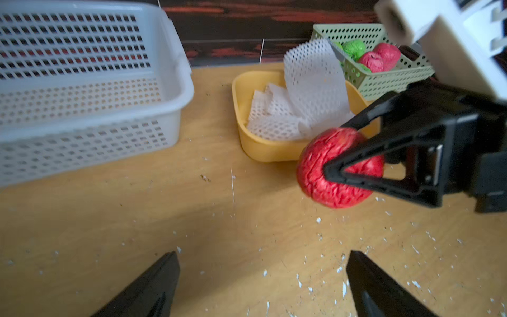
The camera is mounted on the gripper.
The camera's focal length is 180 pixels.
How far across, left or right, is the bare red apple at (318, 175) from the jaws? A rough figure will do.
Should be 5 cm right.
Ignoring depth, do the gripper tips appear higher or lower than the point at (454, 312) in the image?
The gripper tips are higher in the image.
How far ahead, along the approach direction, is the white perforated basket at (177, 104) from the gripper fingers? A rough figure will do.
14 cm or so.
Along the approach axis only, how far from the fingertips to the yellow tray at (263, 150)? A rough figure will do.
18 cm or so.
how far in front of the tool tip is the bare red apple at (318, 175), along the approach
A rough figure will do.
7 cm in the pointing direction.
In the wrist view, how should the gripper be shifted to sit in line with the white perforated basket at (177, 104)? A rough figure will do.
That's 9 cm left and 5 cm up.
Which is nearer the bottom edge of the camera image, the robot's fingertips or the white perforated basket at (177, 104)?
The robot's fingertips are closer to the bottom edge than the white perforated basket at (177, 104).
